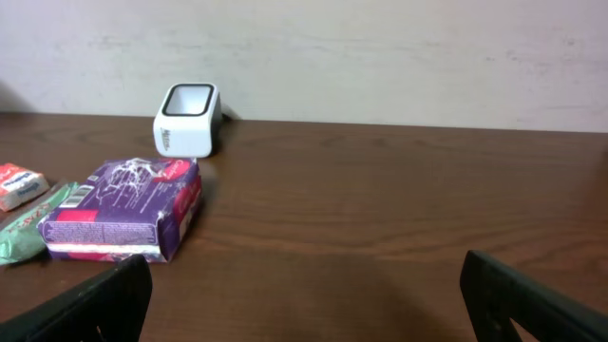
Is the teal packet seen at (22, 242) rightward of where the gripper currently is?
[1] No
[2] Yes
1
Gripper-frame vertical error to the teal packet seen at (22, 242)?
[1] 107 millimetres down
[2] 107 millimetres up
1
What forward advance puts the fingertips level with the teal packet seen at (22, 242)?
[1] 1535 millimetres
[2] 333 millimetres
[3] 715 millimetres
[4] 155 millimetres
4
